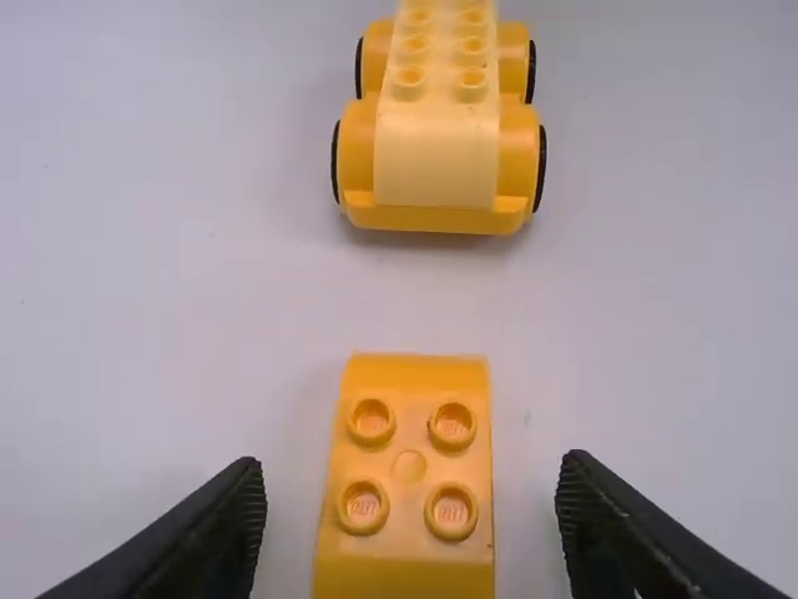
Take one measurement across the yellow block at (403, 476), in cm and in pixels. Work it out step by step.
Physical size ≈ 3.0 cm
Edge pixels: (328, 476), (491, 476)
Size in the image = 491 - 328 = 163 px
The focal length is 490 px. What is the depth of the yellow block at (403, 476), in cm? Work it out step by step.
Distance = focal length · physical size / size in the image = 490 · 3.0 / 163 = 9.0 cm
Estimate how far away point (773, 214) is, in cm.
15.5
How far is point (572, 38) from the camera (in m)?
0.21
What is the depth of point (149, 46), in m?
0.22
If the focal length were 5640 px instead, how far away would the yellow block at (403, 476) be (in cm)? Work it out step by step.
Distance = focal length · physical size / size in the image = 5640 · 3.0 / 163 = 103.8 cm
